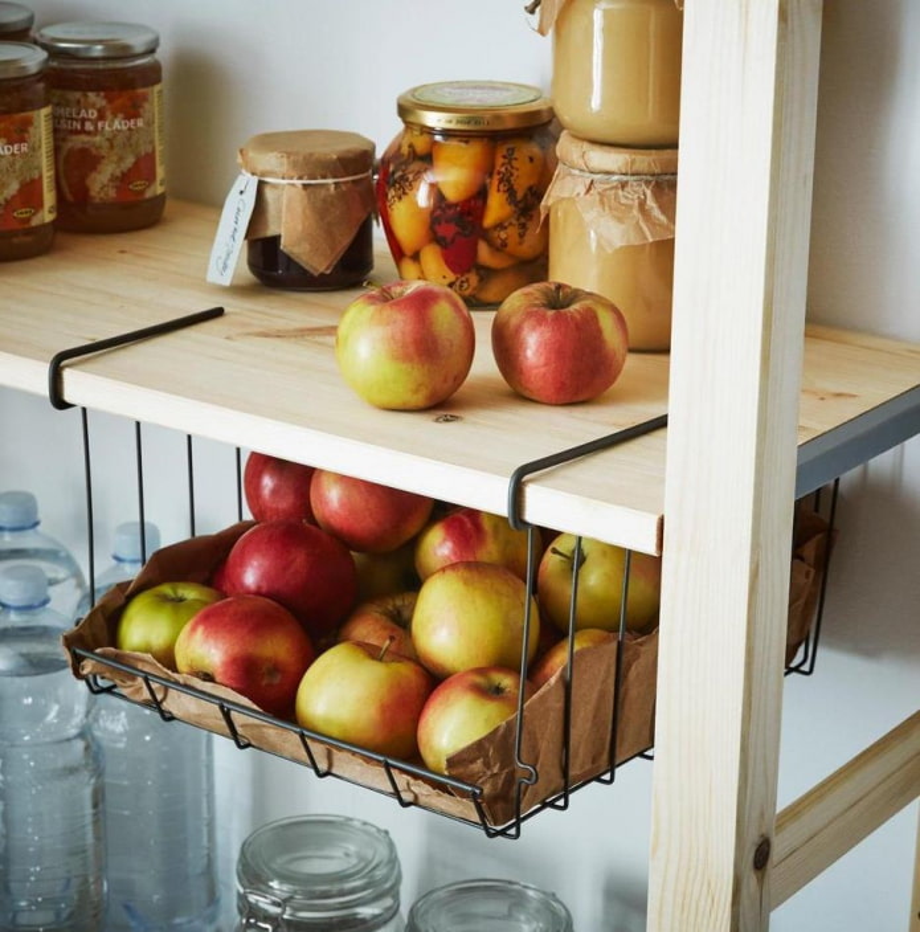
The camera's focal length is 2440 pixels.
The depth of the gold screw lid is 1.57 meters.
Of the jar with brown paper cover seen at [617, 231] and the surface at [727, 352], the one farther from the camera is the jar with brown paper cover seen at [617, 231].
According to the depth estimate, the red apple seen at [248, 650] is 1.49 meters from the camera.
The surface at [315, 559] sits 1.56 meters from the camera.
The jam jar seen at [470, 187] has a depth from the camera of 1.57 meters.
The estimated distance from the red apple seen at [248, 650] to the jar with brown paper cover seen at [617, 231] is 0.34 meters.
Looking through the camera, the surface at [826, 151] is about 1.59 meters away.
